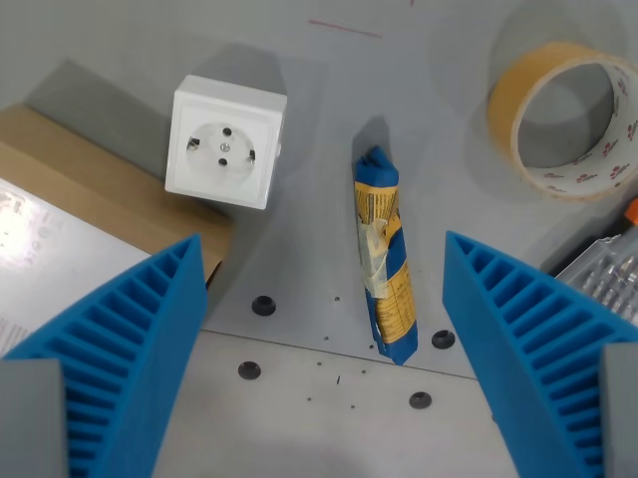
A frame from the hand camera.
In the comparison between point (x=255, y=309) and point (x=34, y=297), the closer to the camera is point (x=34, y=297).
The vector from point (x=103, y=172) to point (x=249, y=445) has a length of 0.264 metres.
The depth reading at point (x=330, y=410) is 0.494 metres.
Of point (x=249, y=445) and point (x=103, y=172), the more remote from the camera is point (x=249, y=445).
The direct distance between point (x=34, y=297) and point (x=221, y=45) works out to 0.193 metres.
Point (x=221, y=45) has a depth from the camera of 0.366 metres.
